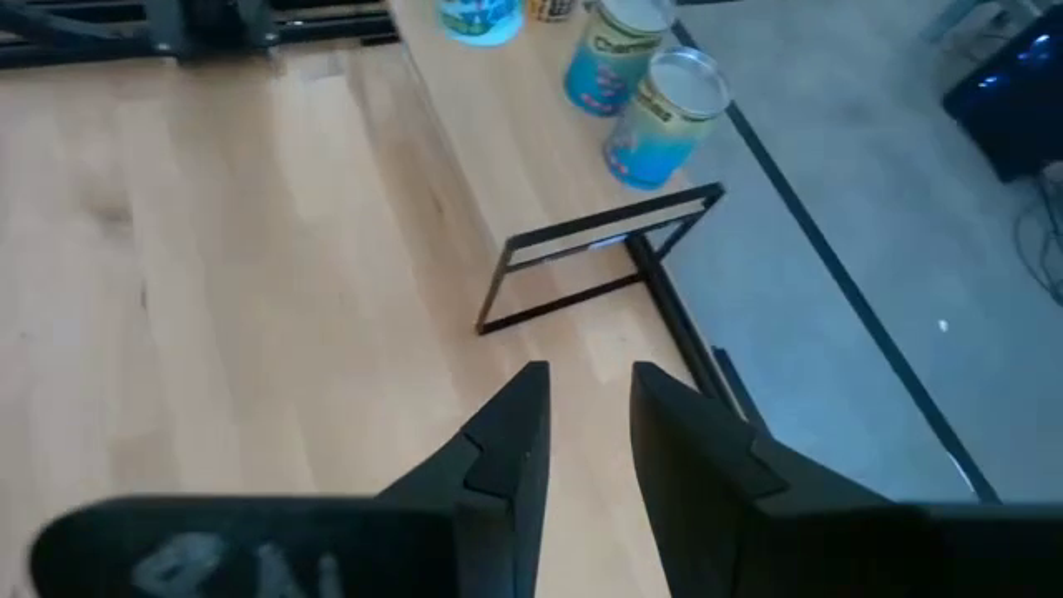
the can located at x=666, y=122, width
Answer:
6.0 cm
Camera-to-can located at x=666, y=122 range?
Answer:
40.2 cm
